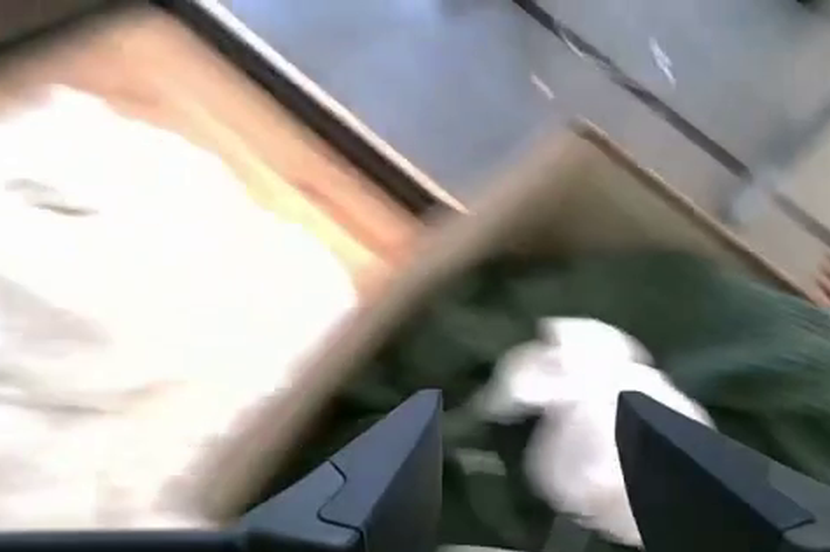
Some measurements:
Moving straight along its axis, the tool tip reaches the level of the dark green garment at (829, 409) after 103 mm.
Centering the tool tip on the dark green garment at (829, 409) calls for a sideways translation of 132 mm to the right.
I need to move sideways to line up with the cloth at (130, 303), and the move is 224 mm to the left.
